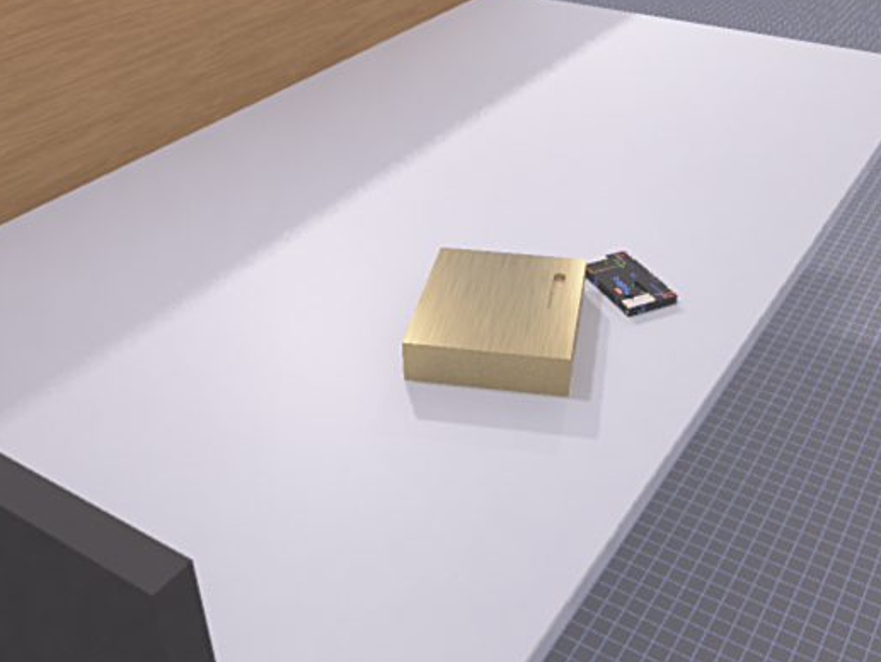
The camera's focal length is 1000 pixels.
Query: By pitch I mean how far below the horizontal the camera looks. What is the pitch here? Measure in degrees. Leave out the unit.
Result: 35
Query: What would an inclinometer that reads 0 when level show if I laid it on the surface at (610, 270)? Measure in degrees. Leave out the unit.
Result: 0
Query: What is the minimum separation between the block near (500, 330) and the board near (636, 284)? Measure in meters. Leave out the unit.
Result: 0.02
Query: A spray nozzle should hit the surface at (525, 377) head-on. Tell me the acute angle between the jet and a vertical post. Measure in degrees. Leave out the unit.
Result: 90
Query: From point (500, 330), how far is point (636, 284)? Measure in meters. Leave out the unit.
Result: 0.24
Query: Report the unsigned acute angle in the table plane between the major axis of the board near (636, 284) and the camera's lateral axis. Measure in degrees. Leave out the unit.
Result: 66
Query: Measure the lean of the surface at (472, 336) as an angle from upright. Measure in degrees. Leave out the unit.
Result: 90
